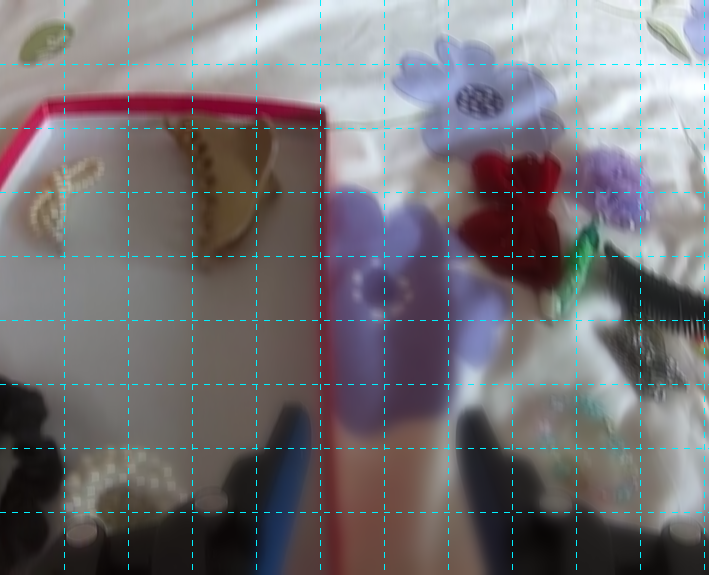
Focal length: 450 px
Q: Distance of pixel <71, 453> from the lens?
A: 16 centimeters
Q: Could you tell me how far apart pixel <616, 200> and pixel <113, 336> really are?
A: 36 centimeters
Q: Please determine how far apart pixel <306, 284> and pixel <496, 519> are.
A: 18 centimeters
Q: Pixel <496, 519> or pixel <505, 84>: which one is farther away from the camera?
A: pixel <505, 84>
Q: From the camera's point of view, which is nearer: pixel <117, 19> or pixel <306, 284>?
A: pixel <306, 284>
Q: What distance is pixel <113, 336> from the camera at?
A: 20 centimeters
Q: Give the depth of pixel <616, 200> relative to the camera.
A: 31 centimeters
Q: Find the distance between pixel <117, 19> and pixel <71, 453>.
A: 36 centimeters
